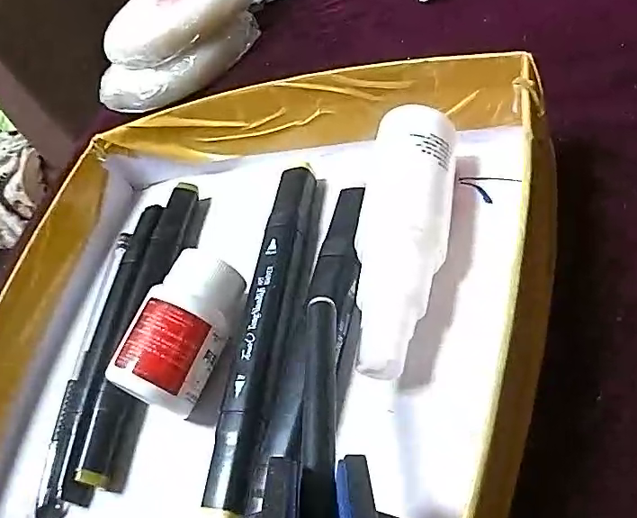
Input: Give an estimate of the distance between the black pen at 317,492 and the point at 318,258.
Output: 9.2 cm
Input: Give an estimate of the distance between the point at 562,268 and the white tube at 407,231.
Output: 5.1 cm
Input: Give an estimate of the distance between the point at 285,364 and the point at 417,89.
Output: 10.8 cm
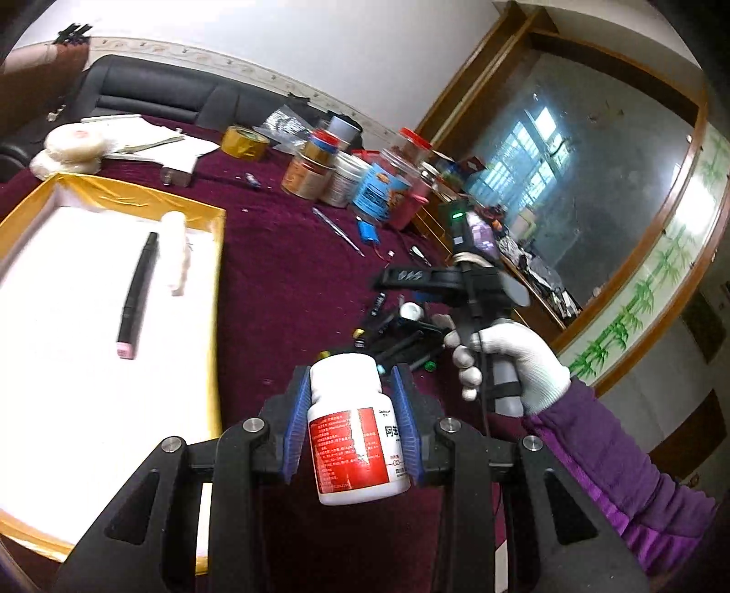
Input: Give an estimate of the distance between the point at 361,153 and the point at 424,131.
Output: 60.7 cm
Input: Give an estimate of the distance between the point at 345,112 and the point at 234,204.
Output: 157.6 cm
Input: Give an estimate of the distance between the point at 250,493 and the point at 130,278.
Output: 22.7 cm
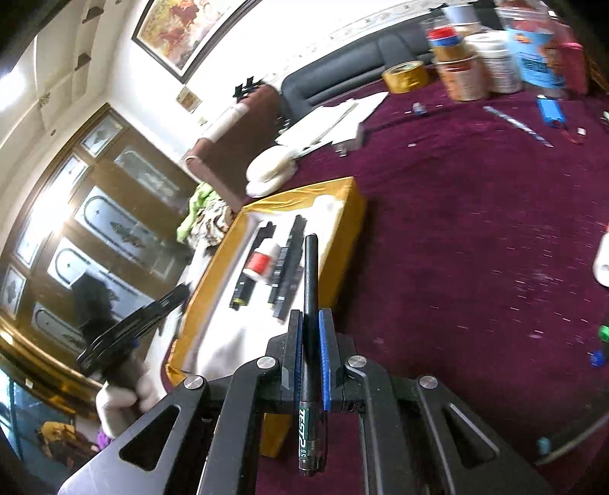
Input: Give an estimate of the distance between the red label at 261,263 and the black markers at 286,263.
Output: 3.1 cm
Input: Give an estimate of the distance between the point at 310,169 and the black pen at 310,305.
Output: 34.9 cm
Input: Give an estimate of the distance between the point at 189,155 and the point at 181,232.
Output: 122.9 cm
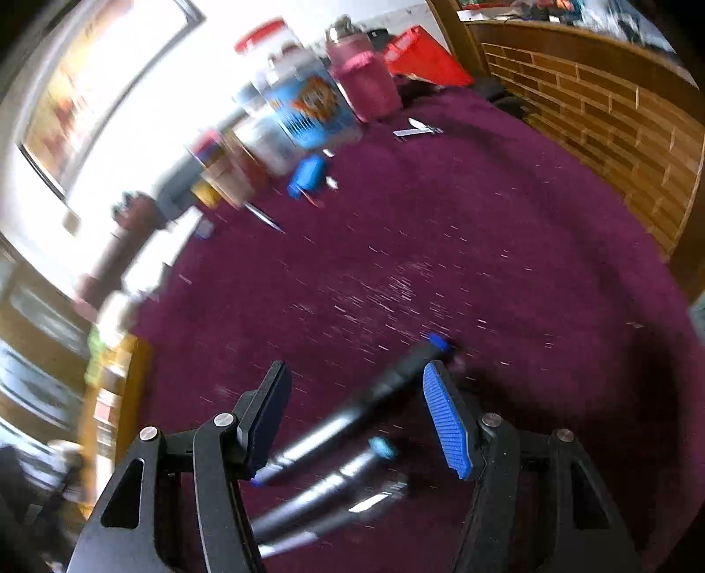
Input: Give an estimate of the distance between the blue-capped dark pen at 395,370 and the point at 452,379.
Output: 4.7 cm
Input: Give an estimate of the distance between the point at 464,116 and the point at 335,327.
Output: 27.4 cm
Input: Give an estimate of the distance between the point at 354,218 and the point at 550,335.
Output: 18.9 cm
